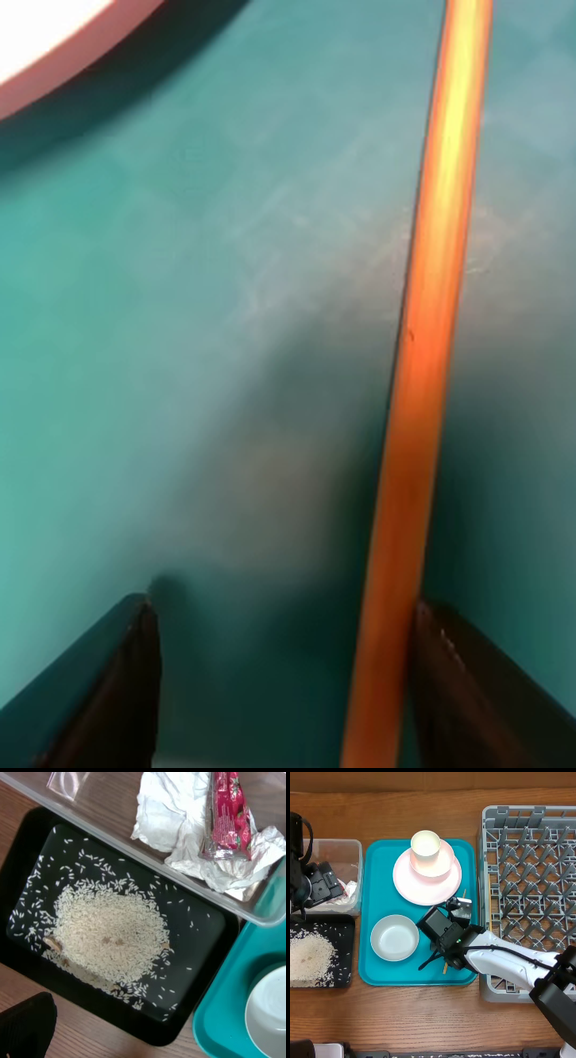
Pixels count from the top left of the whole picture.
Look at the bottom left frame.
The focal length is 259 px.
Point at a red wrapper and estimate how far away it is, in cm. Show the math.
Pixel: (226, 808)
Opposite edges: (206, 816), (249, 818)
Apparent size = √((249 − 206)² + (818 − 816)²) = 43 px
True size ≈ 4.5 cm
Depth = focal length × true size / apparent size = 259 × 4.5 / 43 = 27.1 cm
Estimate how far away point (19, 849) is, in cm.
29.9
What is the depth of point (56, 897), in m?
0.33
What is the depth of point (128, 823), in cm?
30.7
